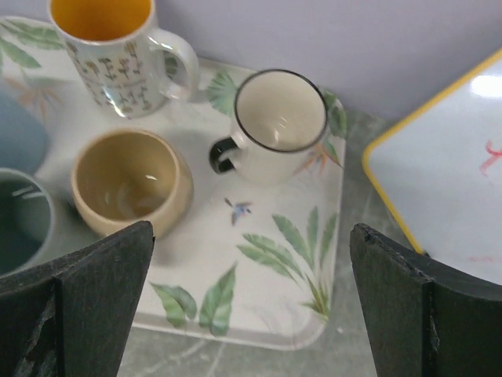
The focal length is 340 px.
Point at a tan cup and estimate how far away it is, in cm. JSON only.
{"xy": [132, 181], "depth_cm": 35.4}
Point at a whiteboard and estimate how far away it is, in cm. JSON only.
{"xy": [478, 168], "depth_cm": 32.9}
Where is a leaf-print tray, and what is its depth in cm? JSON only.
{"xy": [238, 286], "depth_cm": 35.2}
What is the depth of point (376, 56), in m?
0.380
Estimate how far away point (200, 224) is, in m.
0.365
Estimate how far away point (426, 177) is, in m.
0.360
